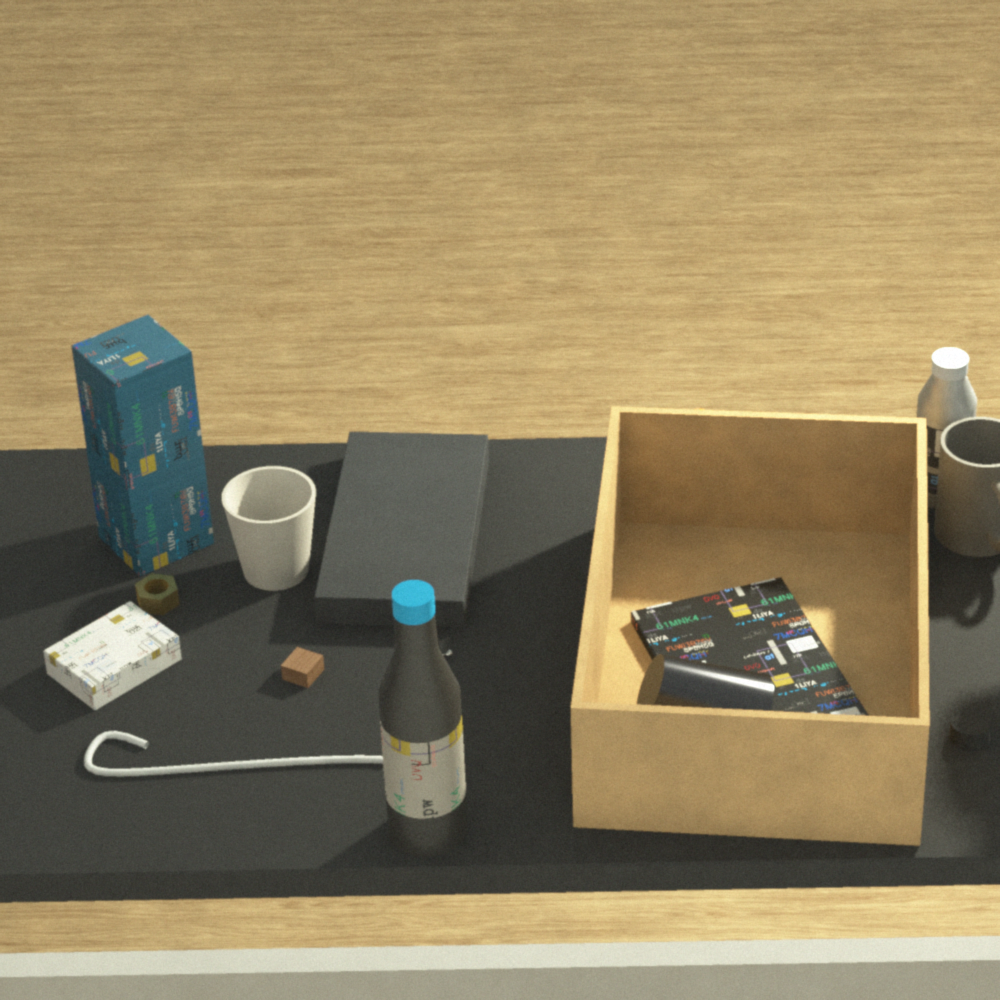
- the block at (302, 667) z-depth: 8 ft
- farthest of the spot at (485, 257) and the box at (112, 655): the spot at (485, 257)
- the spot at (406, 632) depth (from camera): 7 ft
